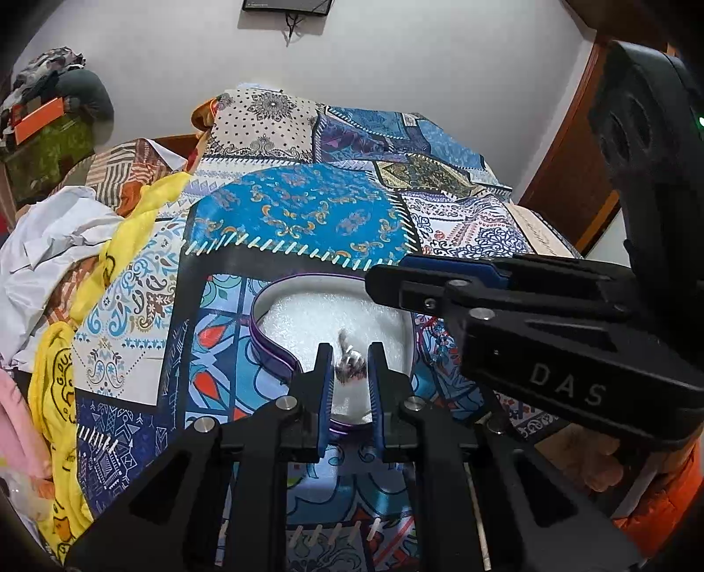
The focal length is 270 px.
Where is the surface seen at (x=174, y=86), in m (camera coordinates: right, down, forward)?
(-0.885, -0.973, 0.840)

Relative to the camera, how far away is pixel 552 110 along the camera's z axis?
52.96 inches

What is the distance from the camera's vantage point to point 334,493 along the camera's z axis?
0.109m

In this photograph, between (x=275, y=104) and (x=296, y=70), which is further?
(x=296, y=70)

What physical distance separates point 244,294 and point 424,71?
62.00 inches

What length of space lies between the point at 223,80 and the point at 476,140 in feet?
5.215

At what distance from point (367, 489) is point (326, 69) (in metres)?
1.499

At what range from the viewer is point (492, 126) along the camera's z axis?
56.94 inches

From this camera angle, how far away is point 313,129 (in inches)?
20.45

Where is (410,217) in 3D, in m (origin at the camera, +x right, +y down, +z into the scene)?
(0.065, -0.075, 0.294)

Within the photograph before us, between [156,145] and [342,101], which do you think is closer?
[156,145]

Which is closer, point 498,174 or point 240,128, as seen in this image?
point 240,128

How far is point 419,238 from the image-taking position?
279 millimetres

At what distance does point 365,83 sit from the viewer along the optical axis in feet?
3.731

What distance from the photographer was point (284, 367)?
5.32 inches

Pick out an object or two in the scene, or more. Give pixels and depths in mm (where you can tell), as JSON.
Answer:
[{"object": "blue patchwork bedspread", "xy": [304, 216], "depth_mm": 255}, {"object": "small silver ornate ring", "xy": [350, 363]}]

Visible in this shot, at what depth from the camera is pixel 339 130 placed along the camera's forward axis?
55.1 centimetres

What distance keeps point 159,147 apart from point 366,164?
0.677 meters
